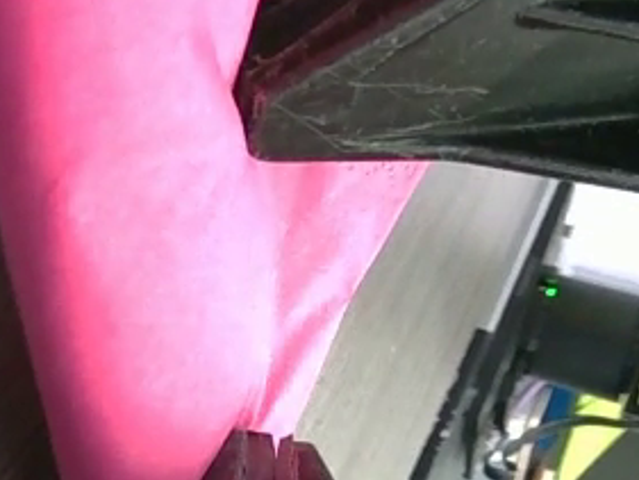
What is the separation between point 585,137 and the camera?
12.3cm

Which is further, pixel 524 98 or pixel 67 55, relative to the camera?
pixel 524 98

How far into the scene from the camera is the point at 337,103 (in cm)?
10.7

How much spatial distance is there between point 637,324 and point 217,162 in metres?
0.425

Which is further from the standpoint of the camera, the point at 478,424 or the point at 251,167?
the point at 478,424

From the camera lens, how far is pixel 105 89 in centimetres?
7.0

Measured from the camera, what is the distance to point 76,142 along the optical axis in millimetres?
69

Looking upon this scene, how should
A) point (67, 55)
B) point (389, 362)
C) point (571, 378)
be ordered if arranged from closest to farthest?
point (67, 55), point (389, 362), point (571, 378)

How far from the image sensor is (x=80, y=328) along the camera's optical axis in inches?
3.10

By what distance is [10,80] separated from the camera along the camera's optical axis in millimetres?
65

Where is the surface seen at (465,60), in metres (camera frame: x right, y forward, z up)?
(0.017, 0.106, 0.020)

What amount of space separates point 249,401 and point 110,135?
0.060 metres

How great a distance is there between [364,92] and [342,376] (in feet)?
0.392

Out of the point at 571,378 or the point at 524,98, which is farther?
the point at 571,378

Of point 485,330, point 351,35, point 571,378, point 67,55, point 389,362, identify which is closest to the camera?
point 67,55

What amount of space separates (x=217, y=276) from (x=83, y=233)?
0.088 feet

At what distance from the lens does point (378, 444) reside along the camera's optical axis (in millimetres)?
276

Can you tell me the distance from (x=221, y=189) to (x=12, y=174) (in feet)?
0.103

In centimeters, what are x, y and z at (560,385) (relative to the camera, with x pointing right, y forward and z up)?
(13.6, 50.4, -8.3)

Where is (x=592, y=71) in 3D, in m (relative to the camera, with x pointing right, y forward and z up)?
(0.033, 0.114, 0.020)

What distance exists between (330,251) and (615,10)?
58mm

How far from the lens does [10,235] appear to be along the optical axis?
0.247 ft

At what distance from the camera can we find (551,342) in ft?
1.613
